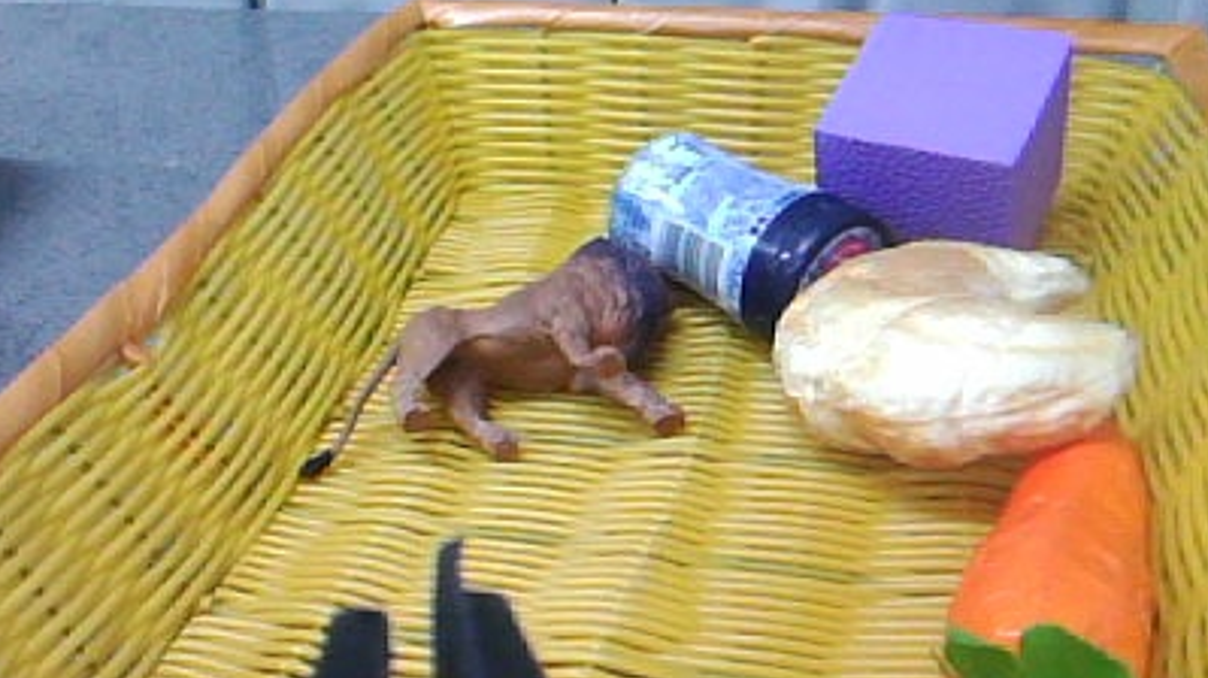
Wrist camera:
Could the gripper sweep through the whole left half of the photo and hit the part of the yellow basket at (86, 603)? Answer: yes
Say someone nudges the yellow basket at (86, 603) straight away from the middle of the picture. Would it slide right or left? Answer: left
